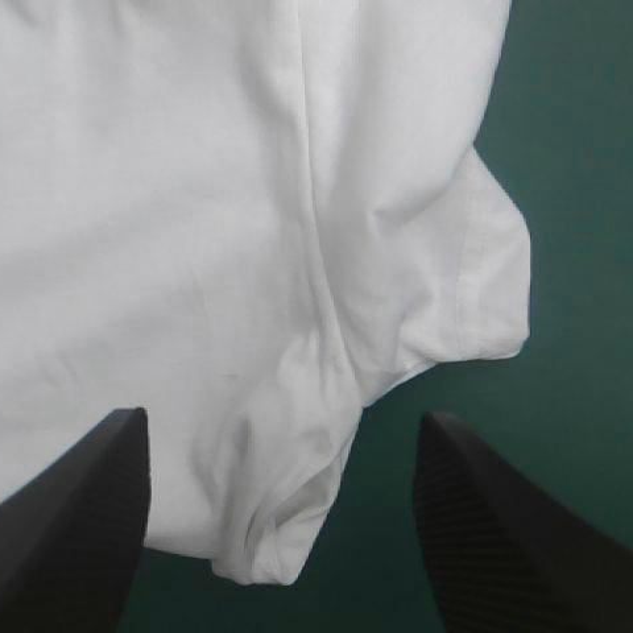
Q: Measure the gap from the fingertips to the T-shirt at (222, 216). (Unit: inches)
A: roughly 4.9 inches
